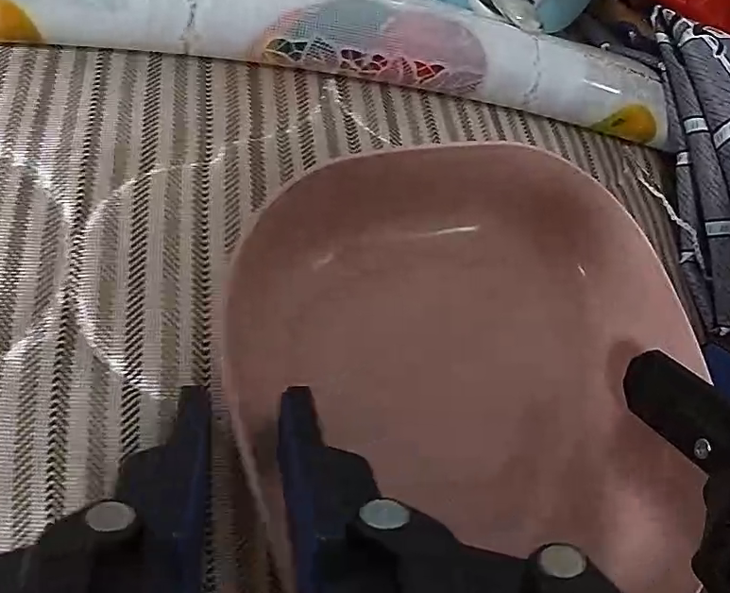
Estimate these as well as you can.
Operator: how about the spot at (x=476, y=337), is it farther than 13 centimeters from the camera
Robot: yes
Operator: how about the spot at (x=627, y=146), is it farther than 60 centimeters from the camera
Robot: no
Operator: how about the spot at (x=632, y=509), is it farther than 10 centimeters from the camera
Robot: yes
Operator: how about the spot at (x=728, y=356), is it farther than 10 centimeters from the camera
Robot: yes
